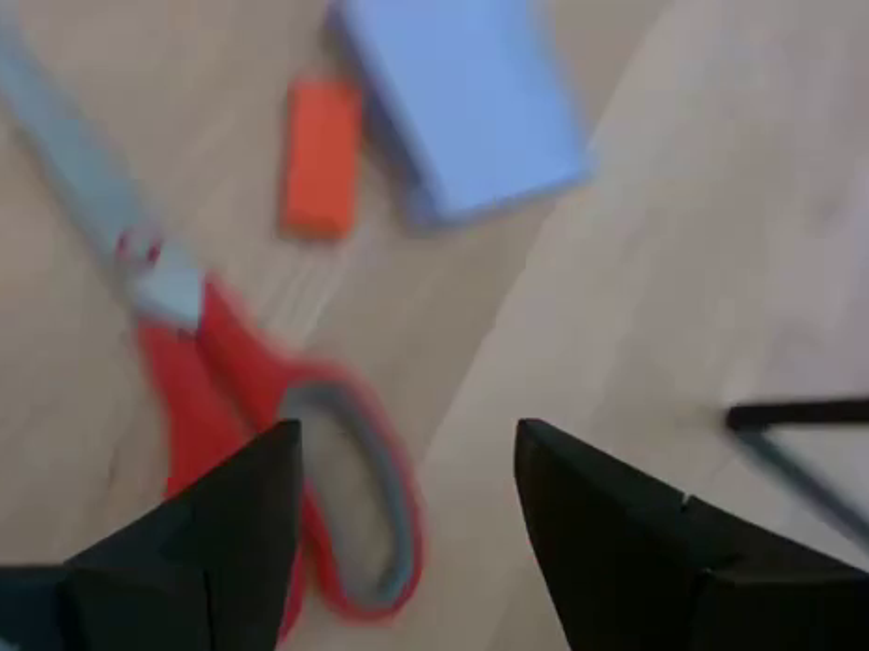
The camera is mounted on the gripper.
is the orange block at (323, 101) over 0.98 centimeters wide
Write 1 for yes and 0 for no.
1
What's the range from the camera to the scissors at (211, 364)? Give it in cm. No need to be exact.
Approximately 16 centimeters
